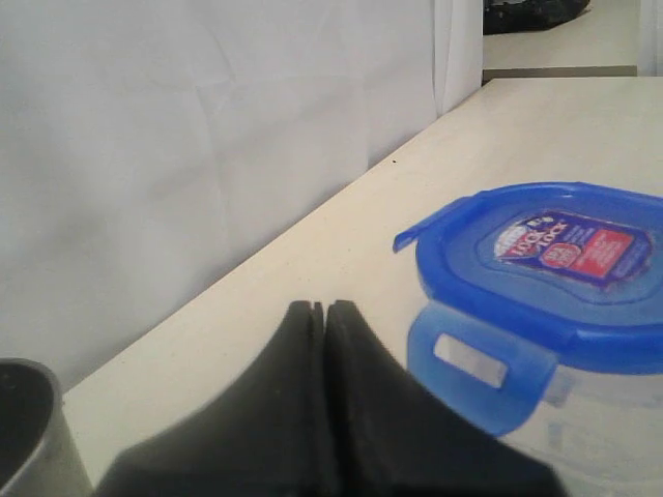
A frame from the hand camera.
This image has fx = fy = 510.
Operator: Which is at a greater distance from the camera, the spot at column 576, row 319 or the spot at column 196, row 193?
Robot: The spot at column 196, row 193
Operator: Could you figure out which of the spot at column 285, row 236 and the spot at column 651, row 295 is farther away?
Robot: The spot at column 285, row 236
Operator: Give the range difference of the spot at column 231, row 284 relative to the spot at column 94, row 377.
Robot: Roughly 9.0 centimeters
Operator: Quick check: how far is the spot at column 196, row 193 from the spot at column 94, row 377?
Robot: Roughly 17.6 centimeters
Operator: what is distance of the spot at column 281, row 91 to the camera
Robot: Roughly 54.1 centimeters
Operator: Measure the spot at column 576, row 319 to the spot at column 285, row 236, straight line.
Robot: Roughly 46.2 centimeters
